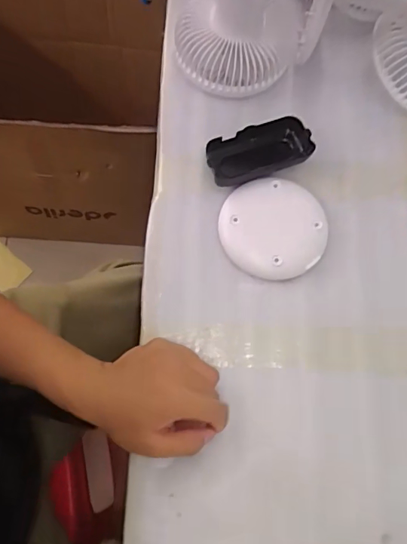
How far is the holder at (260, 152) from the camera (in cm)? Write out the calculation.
Endpoints: (210, 169), (310, 131)
Real size ≈ 11.4 cm
Size in pixels = √((310 - 210)² + (169 - 131)²) = 107 px
Focal length ≈ 440 px
Distance from the camera = focal length · real size / size in pixels = 440 · 11.4 / 107 = 46.9 cm
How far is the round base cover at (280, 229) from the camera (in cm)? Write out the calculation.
Endpoints: (217, 229), (328, 229)
Real size ≈ 11.5 cm
Size in pixels = 328 - 217 = 111 px
Distance from the camera = focal length · real size / size in pixels = 440 · 11.5 / 111 = 45.6 cm
